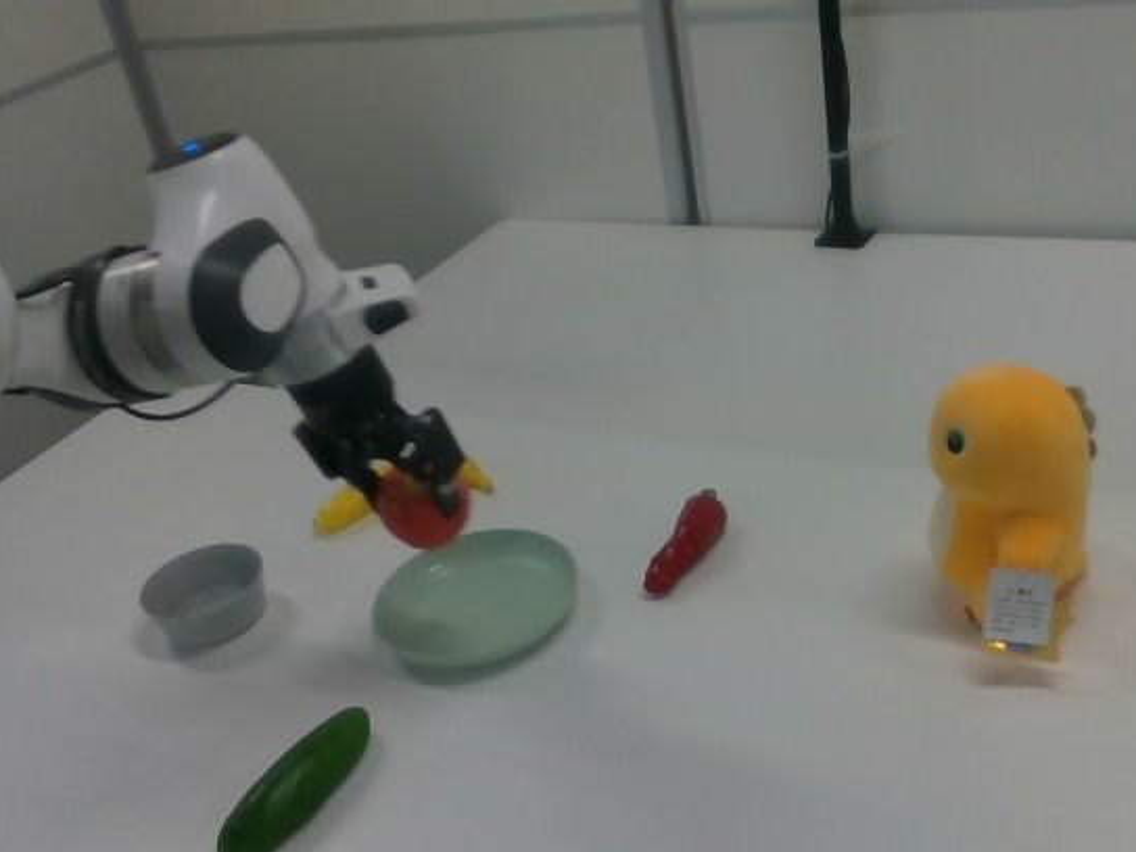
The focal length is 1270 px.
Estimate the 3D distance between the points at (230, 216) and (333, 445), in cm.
27.0
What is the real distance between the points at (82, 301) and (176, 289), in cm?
7.7
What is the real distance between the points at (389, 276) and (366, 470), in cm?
19.2
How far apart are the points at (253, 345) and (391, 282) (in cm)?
15.5
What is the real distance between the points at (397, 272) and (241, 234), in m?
0.154
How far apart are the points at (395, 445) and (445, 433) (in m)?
0.043
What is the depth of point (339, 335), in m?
0.941
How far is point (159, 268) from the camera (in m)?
0.820
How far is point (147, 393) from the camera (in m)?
0.865
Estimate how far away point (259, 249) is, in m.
0.842
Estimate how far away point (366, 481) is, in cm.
108.7
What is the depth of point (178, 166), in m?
0.847
